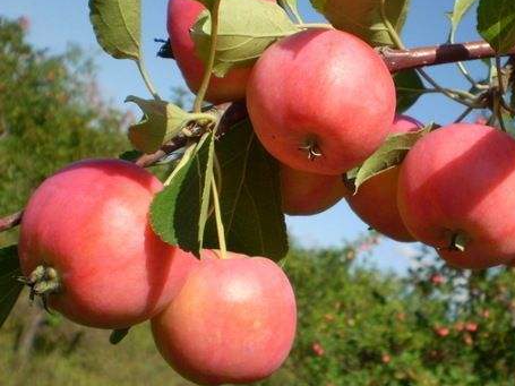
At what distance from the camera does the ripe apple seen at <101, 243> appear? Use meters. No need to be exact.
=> Looks like 0.40 m.
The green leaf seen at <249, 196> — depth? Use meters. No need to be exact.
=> Roughly 0.48 m from the viewpoint.
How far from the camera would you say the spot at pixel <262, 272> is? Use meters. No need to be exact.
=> Its depth is about 0.44 m.
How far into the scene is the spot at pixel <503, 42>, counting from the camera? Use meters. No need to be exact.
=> 0.45 m or so.
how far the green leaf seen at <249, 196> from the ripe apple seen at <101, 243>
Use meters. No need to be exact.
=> ~0.09 m
